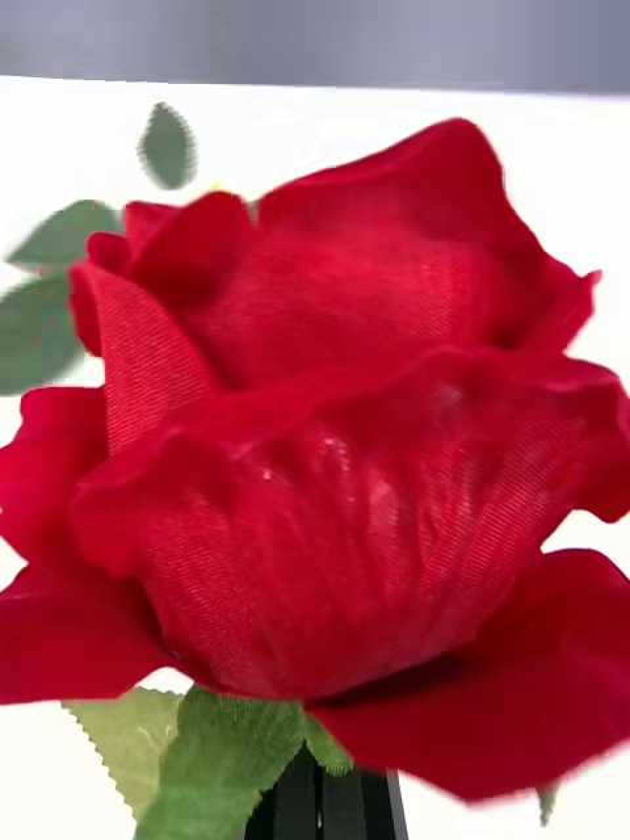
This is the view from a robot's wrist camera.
Q1. Is the width of the green leaf near (167, 147) above 1 cm? Answer yes or no.
A1. Yes.

